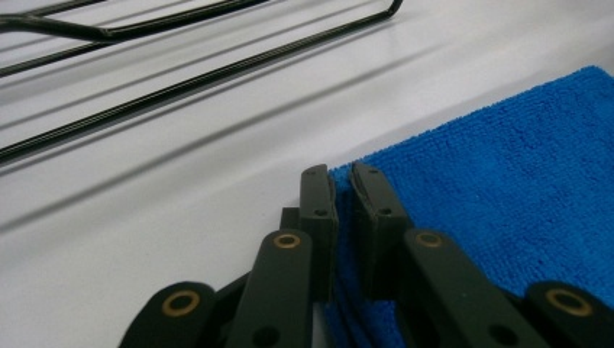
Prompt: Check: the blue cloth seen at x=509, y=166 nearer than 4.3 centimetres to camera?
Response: no

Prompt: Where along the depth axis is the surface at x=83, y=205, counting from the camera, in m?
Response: approximately 0.106 metres

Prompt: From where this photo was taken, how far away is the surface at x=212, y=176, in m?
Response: approximately 0.115 metres

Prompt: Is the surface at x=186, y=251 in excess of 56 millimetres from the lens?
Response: yes

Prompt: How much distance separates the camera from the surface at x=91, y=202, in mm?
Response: approximately 107 millimetres

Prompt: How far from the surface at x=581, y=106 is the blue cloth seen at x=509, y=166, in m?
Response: approximately 0.048 metres

